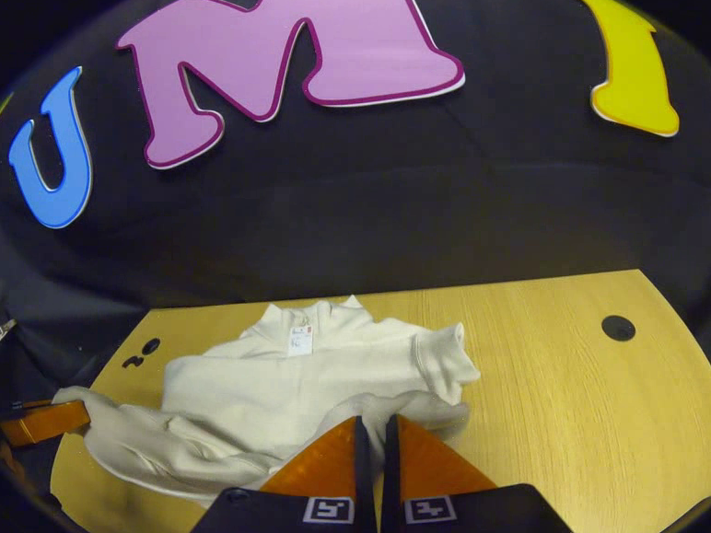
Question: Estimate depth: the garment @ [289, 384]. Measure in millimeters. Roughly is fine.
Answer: 340 millimeters

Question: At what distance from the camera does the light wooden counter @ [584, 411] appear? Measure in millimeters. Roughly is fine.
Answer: 217 millimeters

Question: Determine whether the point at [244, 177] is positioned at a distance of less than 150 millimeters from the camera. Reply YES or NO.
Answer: NO

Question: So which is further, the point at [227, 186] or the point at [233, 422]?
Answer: The point at [227, 186]

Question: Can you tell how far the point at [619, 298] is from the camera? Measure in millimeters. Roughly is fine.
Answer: 337 millimeters

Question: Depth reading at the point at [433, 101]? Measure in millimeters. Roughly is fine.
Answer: 256 millimeters

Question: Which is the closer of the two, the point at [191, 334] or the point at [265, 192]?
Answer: The point at [265, 192]

